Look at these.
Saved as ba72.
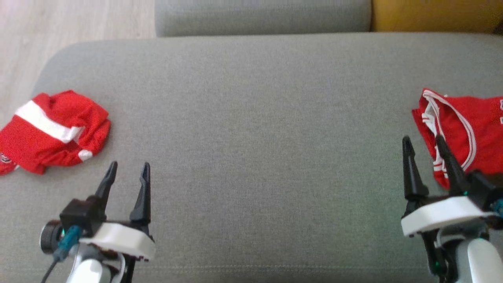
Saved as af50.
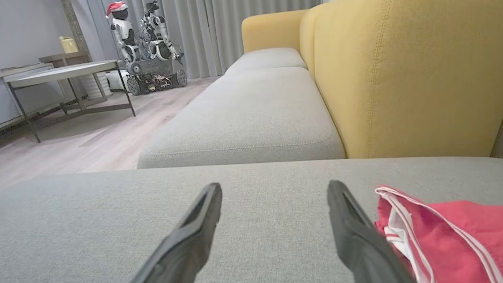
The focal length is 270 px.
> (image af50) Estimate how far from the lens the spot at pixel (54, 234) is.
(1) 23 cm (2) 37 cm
2
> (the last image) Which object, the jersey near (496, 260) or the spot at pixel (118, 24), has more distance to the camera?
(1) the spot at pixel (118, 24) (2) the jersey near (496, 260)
1
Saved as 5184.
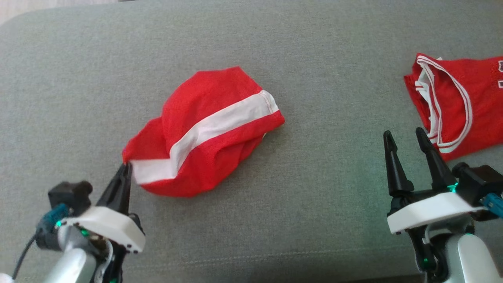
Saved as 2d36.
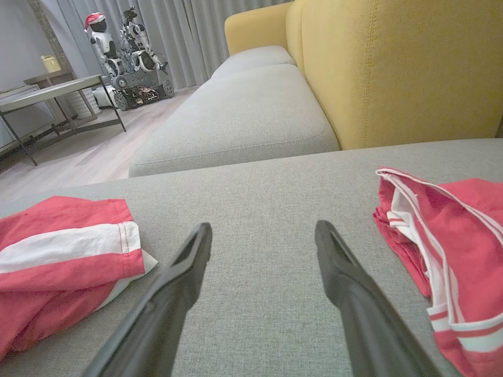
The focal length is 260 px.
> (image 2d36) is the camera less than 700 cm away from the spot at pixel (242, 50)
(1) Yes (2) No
1
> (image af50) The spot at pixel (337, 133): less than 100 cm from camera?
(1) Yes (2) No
1
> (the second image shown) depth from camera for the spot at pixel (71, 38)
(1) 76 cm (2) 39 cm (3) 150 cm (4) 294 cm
4
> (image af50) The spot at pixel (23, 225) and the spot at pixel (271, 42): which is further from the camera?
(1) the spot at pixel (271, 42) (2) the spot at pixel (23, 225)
1
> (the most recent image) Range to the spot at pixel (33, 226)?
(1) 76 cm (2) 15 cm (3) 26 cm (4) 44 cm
3
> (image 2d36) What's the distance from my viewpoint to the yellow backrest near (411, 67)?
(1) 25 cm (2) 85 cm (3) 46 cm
3
